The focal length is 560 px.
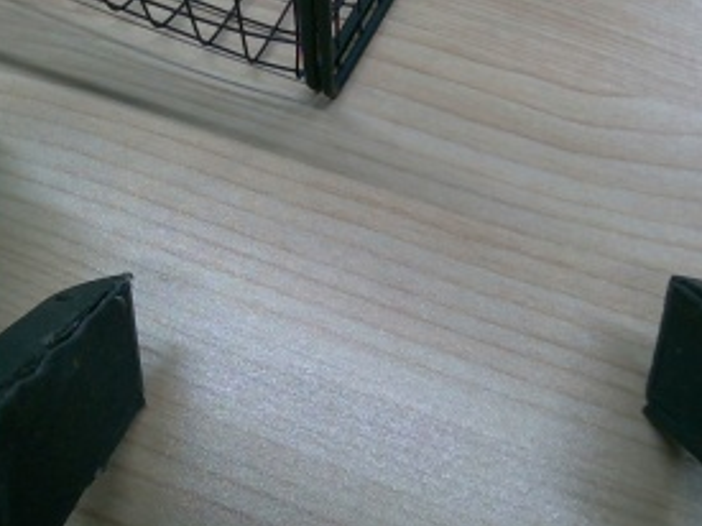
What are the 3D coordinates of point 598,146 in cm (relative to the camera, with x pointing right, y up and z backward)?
(5.5, 2.6, -12.3)

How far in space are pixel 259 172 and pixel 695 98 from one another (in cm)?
10.3

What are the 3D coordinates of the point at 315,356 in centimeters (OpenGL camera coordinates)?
(-0.6, -1.7, -10.1)

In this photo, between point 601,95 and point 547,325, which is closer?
point 547,325

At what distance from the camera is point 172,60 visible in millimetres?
135

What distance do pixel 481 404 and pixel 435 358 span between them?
0.037 feet

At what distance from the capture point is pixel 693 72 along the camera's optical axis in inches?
5.25

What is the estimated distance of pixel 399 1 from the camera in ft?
0.474

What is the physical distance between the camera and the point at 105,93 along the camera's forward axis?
13.0 centimetres

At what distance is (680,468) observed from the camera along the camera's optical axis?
9.3cm

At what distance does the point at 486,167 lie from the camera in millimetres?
120

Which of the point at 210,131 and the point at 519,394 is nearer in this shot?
the point at 519,394

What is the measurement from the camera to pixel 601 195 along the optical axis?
117 mm

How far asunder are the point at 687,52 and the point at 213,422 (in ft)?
0.457

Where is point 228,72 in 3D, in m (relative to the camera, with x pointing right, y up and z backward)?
(-0.029, 0.046, -0.133)

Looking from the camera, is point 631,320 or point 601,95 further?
point 601,95

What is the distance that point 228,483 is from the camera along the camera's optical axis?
9.1 centimetres

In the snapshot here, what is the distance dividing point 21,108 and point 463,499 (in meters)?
0.127

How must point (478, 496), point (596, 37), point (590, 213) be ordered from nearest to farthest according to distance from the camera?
point (478, 496) < point (590, 213) < point (596, 37)

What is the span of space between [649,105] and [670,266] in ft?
0.139

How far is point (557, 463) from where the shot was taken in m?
0.093

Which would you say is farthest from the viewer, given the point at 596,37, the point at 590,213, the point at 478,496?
the point at 596,37
